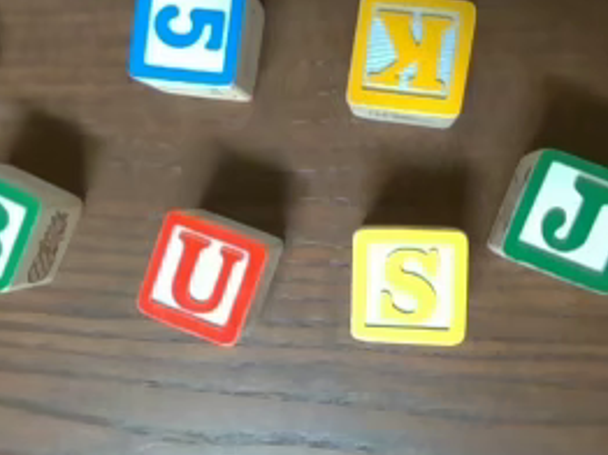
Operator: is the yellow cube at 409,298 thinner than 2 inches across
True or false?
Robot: True
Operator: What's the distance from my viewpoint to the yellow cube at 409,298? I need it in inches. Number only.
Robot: 7.8
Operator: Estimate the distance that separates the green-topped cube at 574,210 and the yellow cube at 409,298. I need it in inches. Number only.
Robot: 1.9
